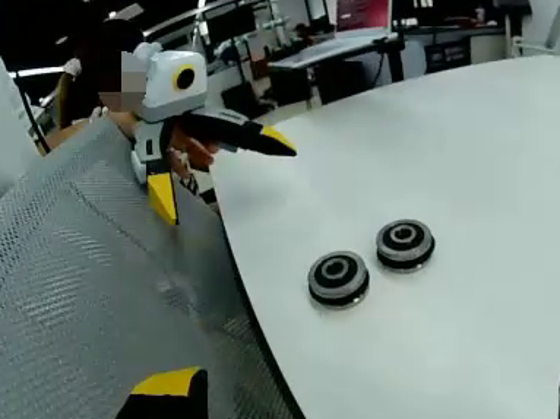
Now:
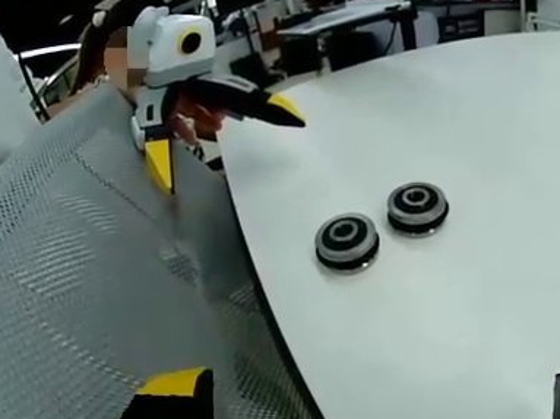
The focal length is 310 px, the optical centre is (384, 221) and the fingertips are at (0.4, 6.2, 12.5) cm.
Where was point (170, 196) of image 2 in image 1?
[173, 228]
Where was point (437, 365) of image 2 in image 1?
[430, 392]
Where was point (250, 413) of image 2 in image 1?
out of view
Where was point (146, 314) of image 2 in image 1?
[145, 345]
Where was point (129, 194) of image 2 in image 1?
[128, 230]
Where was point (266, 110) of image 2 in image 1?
[259, 141]
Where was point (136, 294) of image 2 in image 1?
[134, 325]
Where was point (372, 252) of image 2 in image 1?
[363, 288]
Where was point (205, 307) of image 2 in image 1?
[202, 338]
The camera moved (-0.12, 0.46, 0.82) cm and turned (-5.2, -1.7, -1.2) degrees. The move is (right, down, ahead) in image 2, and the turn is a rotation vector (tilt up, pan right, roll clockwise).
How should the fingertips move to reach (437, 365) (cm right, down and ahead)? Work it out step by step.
In image 1: (430, 392)
Lens distortion: too large to triangulate
Estimated depth ≈ 15.1 cm
Right of the camera ≈ 2.9 cm
Down from the camera ≈ 7.7 cm
From the fingertips = (right, down, depth) − fingertips = (2.9, 7.7, 15.1) − (0.4, 6.2, 12.5) = (2.5, 1.5, 2.6) cm
Between the fingers? no
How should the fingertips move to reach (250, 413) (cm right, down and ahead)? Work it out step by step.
In image 1: out of view, so can't triangulate
Estimated depth ≈ 13.6 cm
Right of the camera ≈ -7.4 cm
Down from the camera ≈ 10.7 cm
From the fingertips = (right, down, depth) − fingertips = (-7.4, 10.7, 13.6) − (0.4, 6.2, 12.5) = (-7.8, 4.5, 1.1) cm
Between the fingers? no
